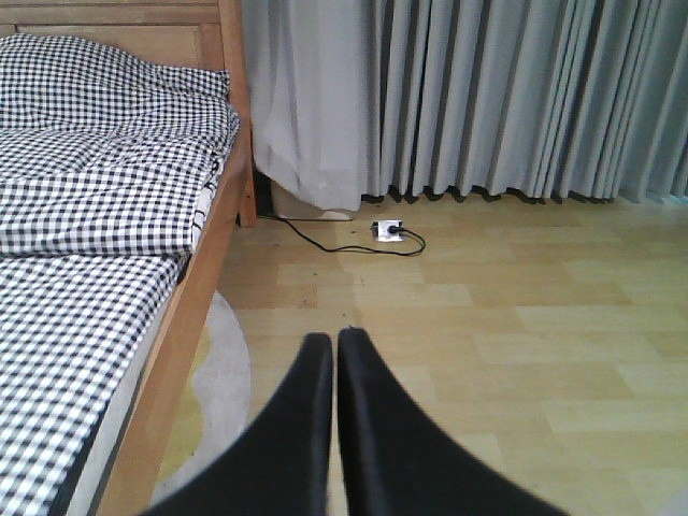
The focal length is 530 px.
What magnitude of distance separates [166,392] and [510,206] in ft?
5.662

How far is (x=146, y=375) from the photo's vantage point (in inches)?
33.04

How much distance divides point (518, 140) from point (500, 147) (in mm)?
84

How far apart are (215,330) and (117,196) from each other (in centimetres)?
61.1

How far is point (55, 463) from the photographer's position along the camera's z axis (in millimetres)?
610

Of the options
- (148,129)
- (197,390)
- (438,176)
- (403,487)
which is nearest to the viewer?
(403,487)

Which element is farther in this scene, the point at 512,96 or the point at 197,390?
the point at 512,96

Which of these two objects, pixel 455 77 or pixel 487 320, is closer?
pixel 487 320

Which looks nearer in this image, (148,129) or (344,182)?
(148,129)

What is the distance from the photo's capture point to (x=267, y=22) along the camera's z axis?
72.13 inches

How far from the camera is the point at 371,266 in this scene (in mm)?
1843

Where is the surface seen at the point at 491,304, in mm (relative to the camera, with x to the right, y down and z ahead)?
(495, 213, 1662)

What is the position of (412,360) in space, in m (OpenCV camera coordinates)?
(0.215, 0.336, 1.443)

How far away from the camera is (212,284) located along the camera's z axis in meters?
1.300

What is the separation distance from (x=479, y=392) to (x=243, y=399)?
588 mm

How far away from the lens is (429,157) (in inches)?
85.59

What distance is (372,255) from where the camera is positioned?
1900 millimetres

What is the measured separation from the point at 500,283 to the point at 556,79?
82.3 cm

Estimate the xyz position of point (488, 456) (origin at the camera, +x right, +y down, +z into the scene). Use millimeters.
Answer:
(343, 484, 1184)

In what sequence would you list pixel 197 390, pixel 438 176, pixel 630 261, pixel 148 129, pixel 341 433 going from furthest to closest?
pixel 438 176
pixel 630 261
pixel 148 129
pixel 197 390
pixel 341 433

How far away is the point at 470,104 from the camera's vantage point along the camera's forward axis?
2085 mm

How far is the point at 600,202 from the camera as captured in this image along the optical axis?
2.288 metres

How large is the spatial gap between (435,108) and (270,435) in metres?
2.102
